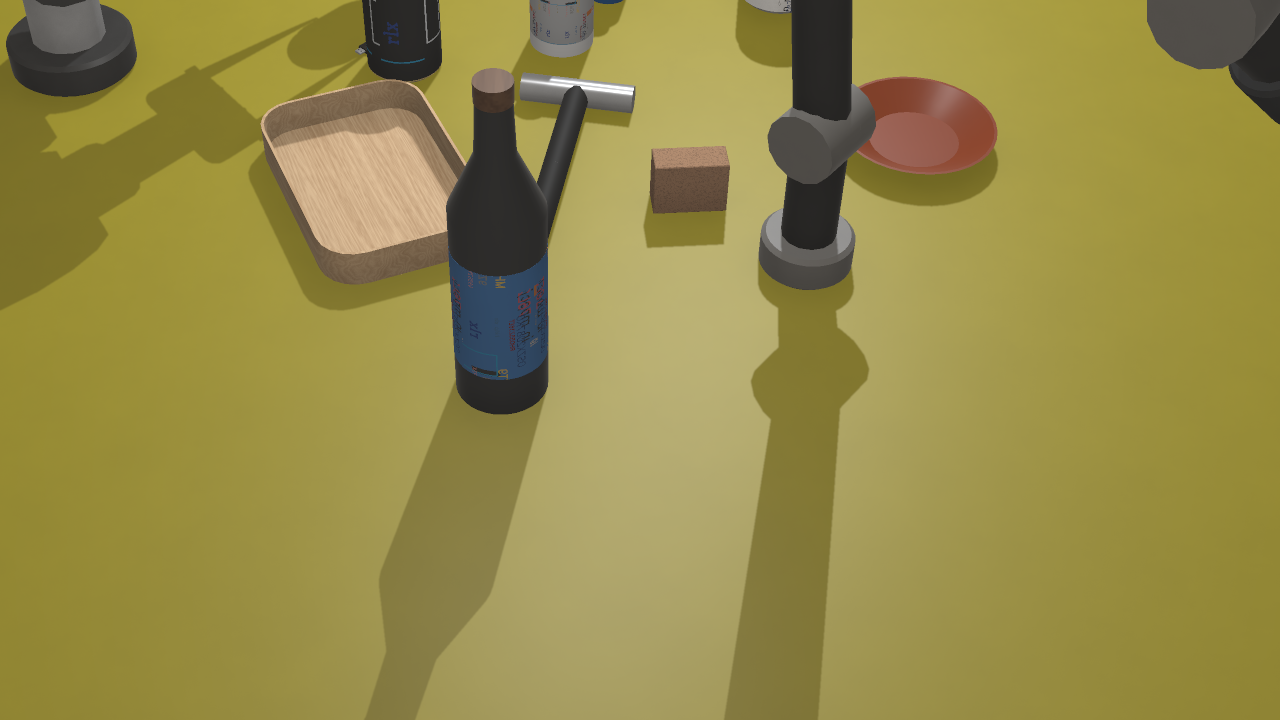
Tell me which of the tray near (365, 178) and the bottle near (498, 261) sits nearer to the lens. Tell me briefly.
Closer: the bottle
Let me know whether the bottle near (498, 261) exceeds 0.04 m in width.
Yep
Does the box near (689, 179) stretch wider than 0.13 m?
Nope
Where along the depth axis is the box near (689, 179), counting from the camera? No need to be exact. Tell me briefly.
Roughly 1.6 m.
